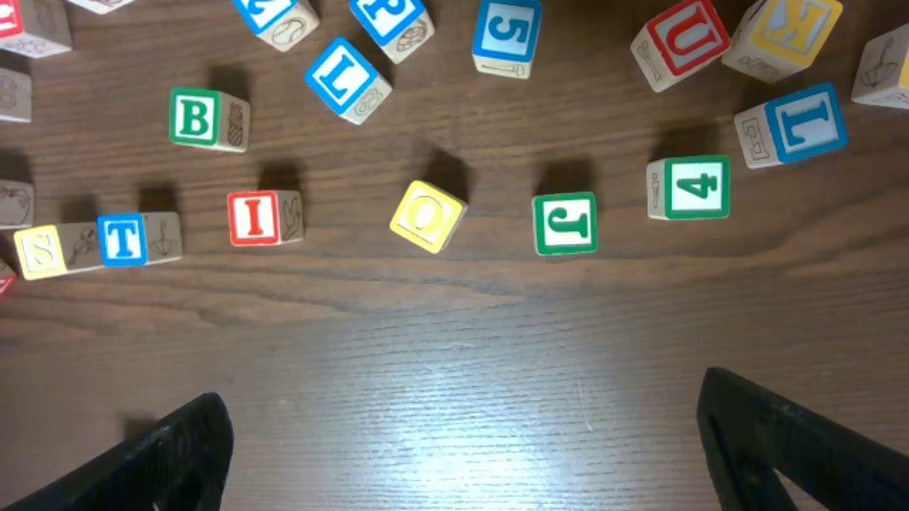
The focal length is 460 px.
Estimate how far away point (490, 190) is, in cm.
26.2
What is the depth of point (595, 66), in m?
0.25
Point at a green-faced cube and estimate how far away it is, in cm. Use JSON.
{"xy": [689, 183], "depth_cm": 21.8}
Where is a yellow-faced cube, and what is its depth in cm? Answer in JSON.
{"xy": [431, 210], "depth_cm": 23.7}
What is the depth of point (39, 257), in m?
0.27
